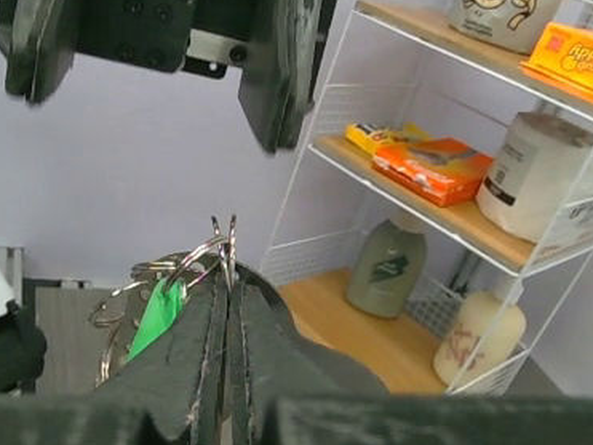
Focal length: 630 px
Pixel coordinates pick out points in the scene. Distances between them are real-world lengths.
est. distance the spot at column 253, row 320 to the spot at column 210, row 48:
12.7 cm
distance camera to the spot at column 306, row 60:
14.4 cm
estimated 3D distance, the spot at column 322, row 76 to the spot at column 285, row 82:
65.4 cm
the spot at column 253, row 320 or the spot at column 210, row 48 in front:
the spot at column 253, row 320
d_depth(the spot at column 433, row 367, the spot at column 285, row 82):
70.3 cm
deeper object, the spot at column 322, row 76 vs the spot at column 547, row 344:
the spot at column 547, row 344
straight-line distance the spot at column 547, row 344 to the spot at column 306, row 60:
91.6 cm
